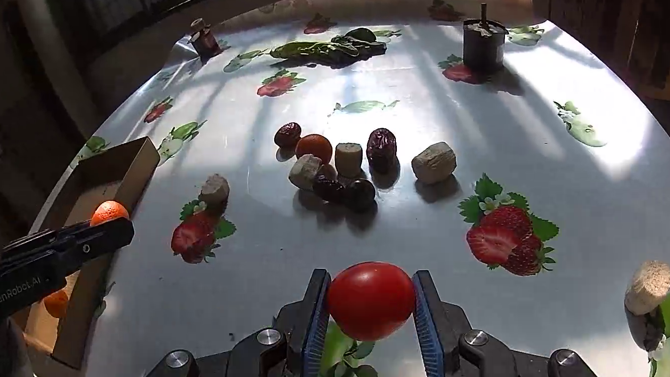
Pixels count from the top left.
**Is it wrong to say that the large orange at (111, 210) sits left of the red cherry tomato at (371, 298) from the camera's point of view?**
no

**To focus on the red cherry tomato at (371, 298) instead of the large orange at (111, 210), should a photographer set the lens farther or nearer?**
nearer

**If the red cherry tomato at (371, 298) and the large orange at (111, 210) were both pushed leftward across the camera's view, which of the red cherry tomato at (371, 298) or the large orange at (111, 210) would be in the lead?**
the large orange

